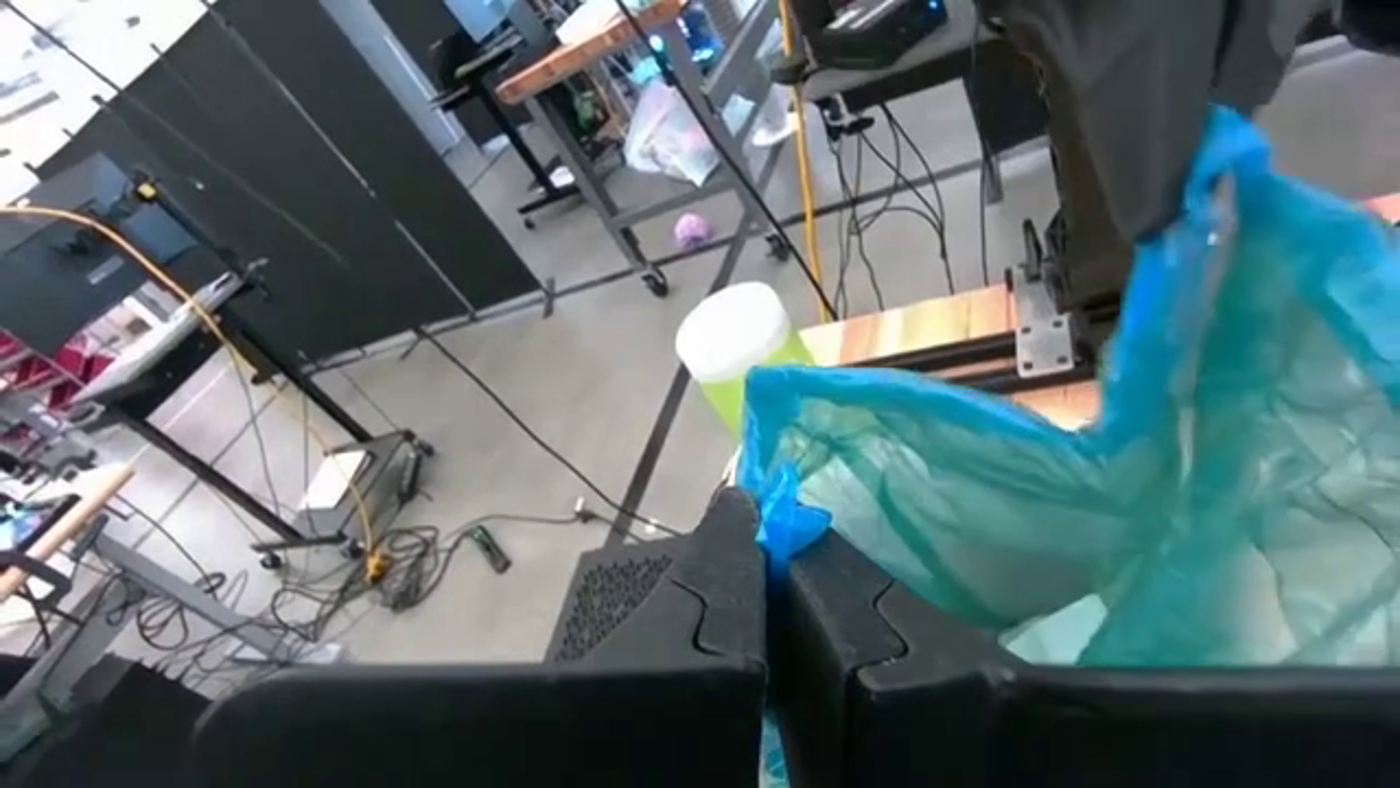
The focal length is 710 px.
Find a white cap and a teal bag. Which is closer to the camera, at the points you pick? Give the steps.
White cap: pixel (736, 327), depth ≈ 64.7 cm
Teal bag: pixel (1204, 511), depth ≈ 13.3 cm
Compare the depths: 13.3 < 64.7
Closer: teal bag
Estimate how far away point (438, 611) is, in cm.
226.3
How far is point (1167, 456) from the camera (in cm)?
13.4
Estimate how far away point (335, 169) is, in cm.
327.8
